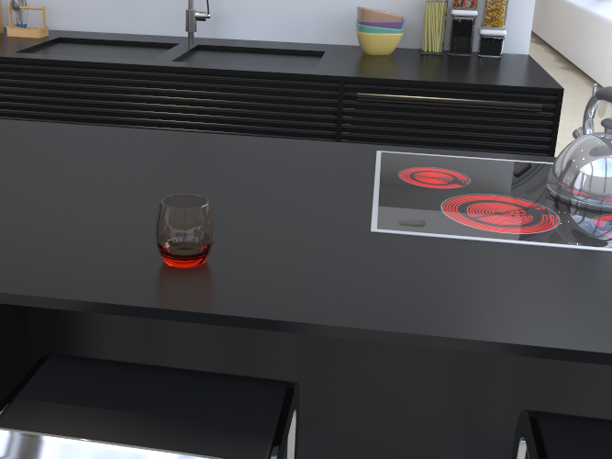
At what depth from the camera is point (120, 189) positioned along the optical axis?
167cm

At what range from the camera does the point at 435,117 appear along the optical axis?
3025 millimetres

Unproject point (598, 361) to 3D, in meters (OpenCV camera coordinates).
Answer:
(0.39, 0.18, 1.14)

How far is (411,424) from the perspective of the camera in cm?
158

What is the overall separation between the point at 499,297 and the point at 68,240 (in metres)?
0.72

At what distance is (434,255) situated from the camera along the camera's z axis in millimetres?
1420

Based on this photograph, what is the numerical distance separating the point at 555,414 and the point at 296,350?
20.1 inches

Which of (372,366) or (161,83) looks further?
(161,83)

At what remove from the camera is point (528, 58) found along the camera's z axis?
3572 millimetres

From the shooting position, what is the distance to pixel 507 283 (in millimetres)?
1328

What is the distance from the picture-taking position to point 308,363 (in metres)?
1.56

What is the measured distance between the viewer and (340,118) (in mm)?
3047

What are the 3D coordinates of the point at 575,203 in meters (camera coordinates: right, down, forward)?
(0.56, -0.06, 1.72)

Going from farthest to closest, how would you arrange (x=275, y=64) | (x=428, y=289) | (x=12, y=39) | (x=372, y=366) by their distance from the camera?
(x=12, y=39), (x=275, y=64), (x=372, y=366), (x=428, y=289)

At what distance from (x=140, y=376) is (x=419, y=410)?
0.59m

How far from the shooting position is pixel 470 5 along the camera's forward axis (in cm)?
348

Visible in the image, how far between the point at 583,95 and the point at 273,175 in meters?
6.15

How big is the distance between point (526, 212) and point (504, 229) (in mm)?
120

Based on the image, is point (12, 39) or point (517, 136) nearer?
point (517, 136)

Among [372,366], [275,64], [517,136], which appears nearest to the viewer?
[372,366]

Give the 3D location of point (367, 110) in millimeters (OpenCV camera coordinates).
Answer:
(229, -444, 3033)

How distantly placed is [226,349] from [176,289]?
35cm

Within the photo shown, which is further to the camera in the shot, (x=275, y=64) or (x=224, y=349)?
(x=275, y=64)
